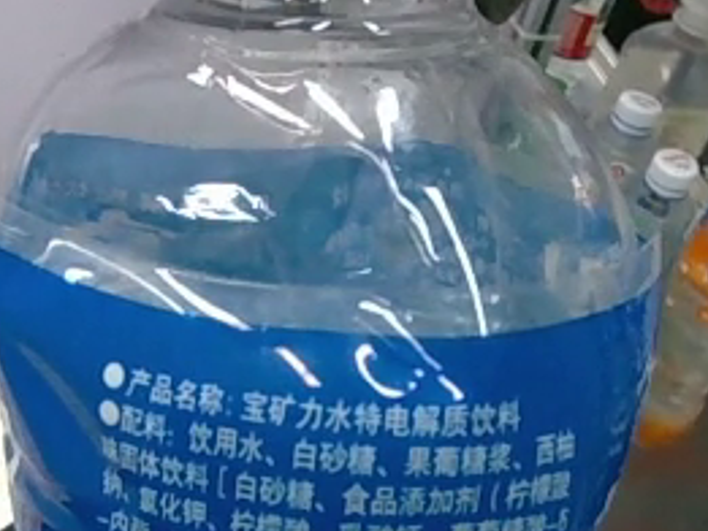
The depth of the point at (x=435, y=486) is 7.4cm.
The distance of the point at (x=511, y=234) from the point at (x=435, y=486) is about 1.9cm.
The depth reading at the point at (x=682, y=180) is 72.5cm.
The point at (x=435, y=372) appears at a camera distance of 7.3cm.
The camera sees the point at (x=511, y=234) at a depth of 7.9cm.
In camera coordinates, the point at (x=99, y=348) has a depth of 7.6cm.
